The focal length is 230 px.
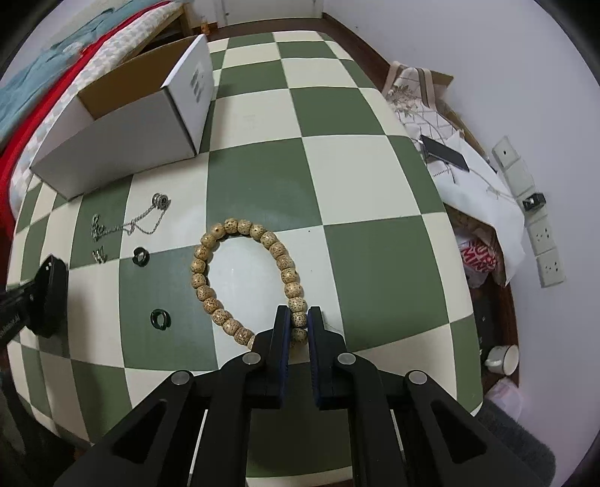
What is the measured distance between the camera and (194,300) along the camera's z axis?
0.416 feet

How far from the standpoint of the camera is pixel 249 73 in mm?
197

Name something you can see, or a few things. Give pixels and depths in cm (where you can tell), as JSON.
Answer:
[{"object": "phone", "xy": [444, 152], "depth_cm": 46.3}, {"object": "white cup", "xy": [501, 360]}, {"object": "wooden bead bracelet", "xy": [240, 229]}]

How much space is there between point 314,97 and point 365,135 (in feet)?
0.216

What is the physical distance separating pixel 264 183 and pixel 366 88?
0.166 metres

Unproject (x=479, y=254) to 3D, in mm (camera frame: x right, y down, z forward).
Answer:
(412, 0, 409)

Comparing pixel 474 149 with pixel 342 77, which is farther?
pixel 474 149

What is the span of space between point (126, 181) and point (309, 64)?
23.7cm

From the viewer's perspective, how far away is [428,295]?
0.131 metres

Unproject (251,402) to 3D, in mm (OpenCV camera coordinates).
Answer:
(-15, 47, 61)

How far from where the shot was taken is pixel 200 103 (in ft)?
0.491

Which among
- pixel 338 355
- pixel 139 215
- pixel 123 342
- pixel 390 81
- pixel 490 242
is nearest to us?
pixel 338 355

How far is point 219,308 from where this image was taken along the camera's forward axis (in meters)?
0.124

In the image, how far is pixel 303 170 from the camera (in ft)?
0.508

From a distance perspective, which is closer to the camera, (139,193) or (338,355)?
(338,355)

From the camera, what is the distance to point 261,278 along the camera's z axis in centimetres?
13.2

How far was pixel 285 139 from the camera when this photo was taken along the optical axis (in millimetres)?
164

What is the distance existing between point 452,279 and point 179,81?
0.745ft
